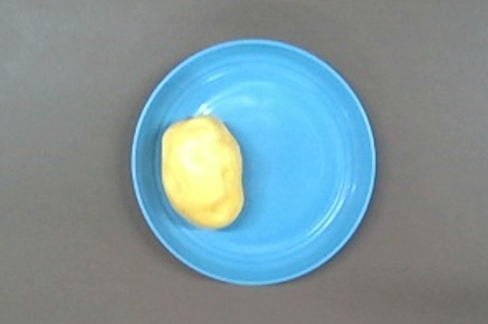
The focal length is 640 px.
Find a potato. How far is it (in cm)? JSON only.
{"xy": [199, 174], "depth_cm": 49.1}
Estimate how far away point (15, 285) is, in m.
0.558
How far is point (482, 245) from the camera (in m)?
0.570
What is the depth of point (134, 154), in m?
0.523
